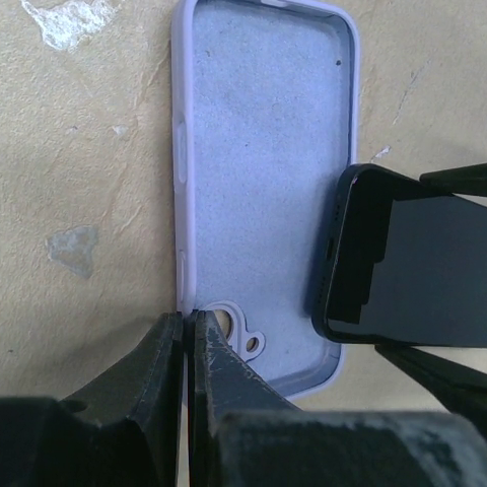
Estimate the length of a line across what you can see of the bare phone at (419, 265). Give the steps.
Physical size ≈ 6.8 cm
Edge pixels: (404, 342), (435, 190)
Size in pixels = √((435 − 404)² + (342 − 190)²) = 155 px
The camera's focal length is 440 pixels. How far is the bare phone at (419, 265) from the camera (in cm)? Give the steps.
Depth = focal length × physical size ÷ size in pixels = 440 × 6.8 ÷ 155 = 19.3 cm
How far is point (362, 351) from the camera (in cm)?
20.7
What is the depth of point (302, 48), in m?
0.164
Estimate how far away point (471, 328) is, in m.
0.216
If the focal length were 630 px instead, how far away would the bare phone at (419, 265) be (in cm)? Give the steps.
Depth = focal length × physical size ÷ size in pixels = 630 × 6.8 ÷ 155 = 27.6 cm
